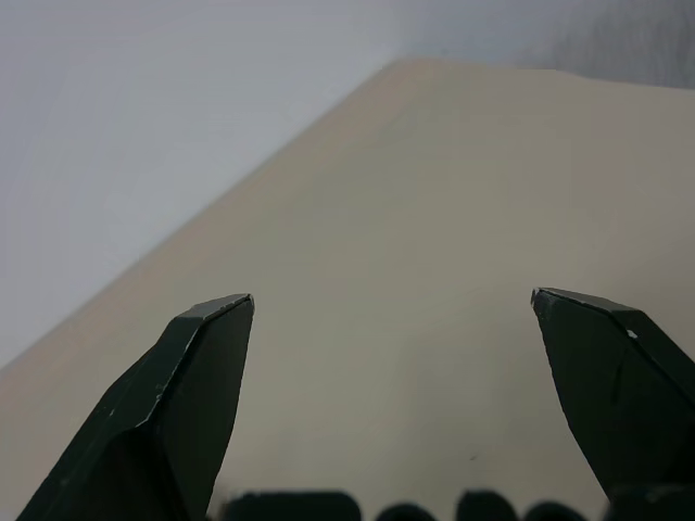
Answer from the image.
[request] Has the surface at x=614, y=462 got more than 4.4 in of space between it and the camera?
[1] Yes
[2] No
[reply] 2
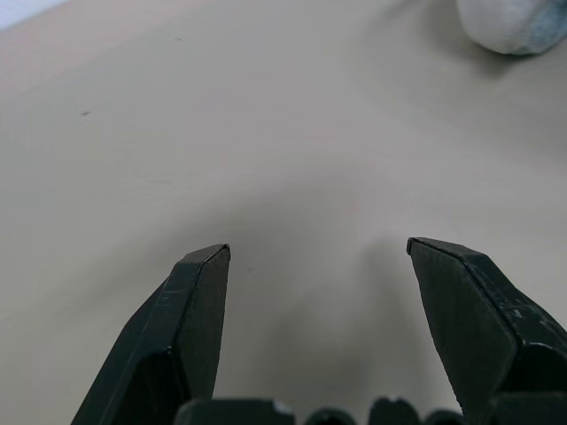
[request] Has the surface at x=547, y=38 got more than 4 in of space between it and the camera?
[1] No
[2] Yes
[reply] 2
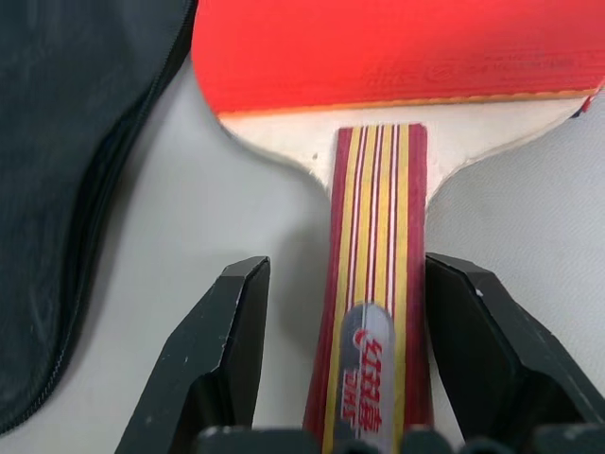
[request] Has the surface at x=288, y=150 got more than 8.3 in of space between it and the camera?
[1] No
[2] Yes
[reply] 1
